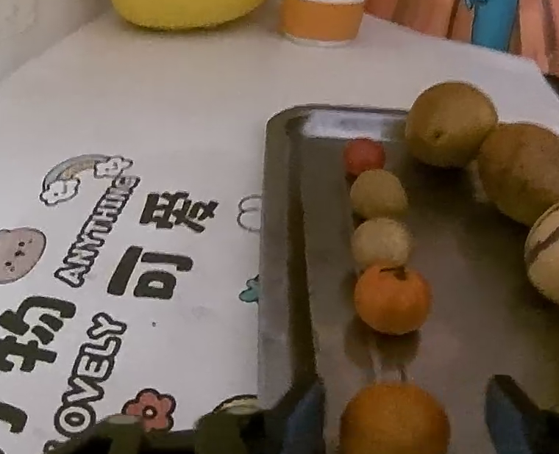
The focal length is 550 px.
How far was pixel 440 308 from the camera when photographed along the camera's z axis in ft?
0.731

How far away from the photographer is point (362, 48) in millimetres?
503

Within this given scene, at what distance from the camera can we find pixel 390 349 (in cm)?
20.3

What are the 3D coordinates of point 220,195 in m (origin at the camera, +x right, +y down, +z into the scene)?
(-0.031, -0.016, 0.282)

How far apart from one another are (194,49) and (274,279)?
1.028 ft

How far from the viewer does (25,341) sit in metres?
0.193

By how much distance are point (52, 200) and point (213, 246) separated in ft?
0.312

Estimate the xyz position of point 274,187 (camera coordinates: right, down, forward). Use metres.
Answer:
(-0.003, -0.019, 0.270)

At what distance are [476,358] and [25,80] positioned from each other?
1.262 ft

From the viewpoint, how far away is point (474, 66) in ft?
1.670

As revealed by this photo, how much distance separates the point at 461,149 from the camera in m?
0.290

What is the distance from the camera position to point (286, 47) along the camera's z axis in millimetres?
484

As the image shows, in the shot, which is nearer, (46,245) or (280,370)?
(280,370)

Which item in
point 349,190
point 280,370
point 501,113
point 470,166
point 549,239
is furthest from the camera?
point 501,113

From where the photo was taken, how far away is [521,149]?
0.257 metres

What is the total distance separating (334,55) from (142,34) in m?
0.185

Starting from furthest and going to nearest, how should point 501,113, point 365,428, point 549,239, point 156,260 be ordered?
point 501,113
point 156,260
point 549,239
point 365,428

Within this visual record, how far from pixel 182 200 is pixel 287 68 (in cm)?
20.7

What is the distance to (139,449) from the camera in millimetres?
93

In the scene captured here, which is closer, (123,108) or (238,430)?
(238,430)

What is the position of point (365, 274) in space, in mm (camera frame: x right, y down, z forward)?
(33, 18, 207)

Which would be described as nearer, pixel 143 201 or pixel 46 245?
pixel 46 245

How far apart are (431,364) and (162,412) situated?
0.102 meters
